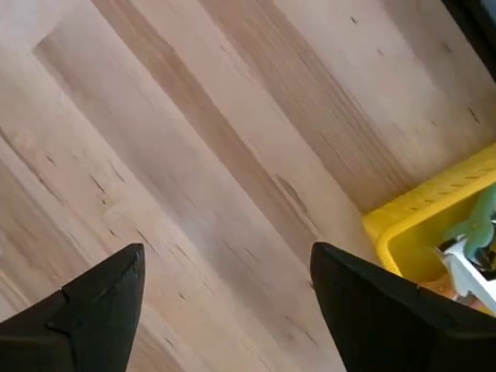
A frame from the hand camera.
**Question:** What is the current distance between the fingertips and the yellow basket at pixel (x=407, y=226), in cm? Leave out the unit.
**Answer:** 8.8

